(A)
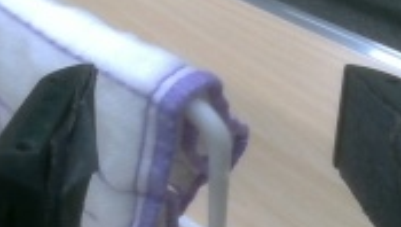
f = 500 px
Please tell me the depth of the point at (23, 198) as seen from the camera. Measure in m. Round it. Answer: Approx. 0.07 metres.
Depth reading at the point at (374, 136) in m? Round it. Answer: Approx. 0.09 metres.
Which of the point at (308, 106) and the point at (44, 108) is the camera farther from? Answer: The point at (308, 106).
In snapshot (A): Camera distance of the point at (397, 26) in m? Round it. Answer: Approx. 1.31 metres.
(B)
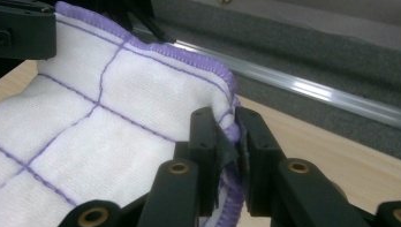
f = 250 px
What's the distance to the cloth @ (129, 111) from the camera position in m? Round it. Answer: Approx. 0.17 metres.
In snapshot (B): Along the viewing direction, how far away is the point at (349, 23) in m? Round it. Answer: Approx. 1.34 metres.
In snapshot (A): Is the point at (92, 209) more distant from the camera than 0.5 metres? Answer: No.
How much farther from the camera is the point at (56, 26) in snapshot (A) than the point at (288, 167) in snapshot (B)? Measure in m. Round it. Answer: 0.10 metres.
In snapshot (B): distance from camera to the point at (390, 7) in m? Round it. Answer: Approx. 1.38 metres.
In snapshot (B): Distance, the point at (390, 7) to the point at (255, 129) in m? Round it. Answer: Approx. 1.76 metres.
